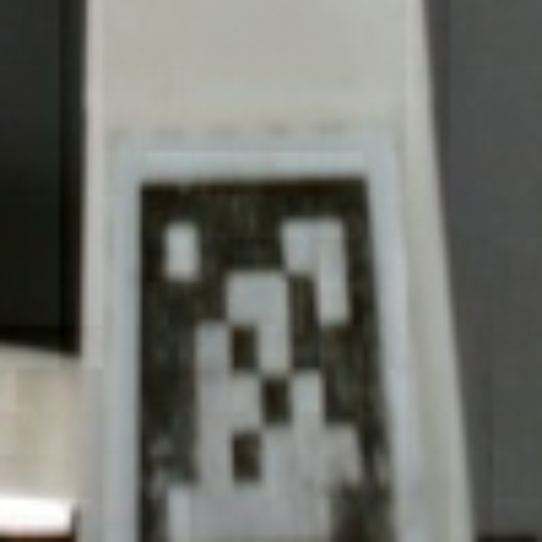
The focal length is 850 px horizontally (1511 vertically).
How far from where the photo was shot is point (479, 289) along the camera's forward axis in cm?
17.5

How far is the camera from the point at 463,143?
16.9 centimetres

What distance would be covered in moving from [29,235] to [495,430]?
0.096 meters

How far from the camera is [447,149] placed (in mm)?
169

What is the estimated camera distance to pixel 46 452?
146mm

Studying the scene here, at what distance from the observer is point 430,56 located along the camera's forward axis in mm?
165

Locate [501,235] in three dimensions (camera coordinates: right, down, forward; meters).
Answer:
(0.045, -0.004, 0.174)

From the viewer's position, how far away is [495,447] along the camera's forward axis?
182 millimetres

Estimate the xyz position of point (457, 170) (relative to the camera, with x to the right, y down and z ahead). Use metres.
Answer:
(0.036, -0.011, 0.170)

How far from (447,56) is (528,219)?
0.026 meters

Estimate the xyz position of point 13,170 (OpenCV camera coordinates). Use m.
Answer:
(-0.047, -0.010, 0.154)

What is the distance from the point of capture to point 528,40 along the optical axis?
16.7cm

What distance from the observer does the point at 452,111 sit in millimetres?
167

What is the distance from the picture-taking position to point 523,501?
0.186m

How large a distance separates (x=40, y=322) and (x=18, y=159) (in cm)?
1.8
